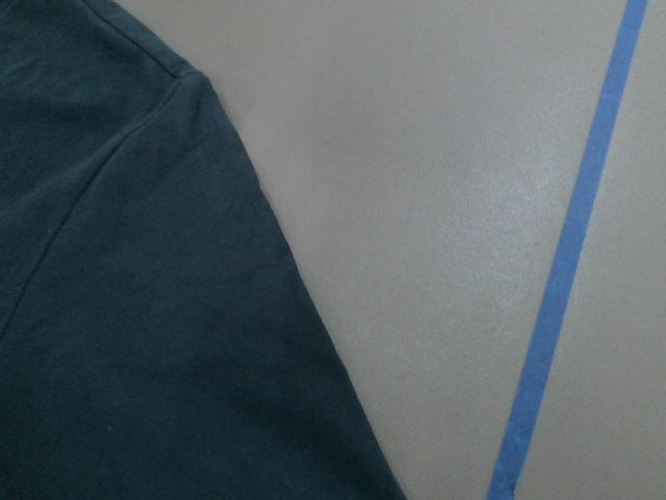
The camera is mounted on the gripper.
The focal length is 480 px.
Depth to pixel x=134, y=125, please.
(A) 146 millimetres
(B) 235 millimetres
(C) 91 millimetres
B
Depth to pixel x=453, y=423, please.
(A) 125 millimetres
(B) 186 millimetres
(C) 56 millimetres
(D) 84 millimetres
B
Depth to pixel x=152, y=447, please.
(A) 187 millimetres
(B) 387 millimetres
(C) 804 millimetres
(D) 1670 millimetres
A
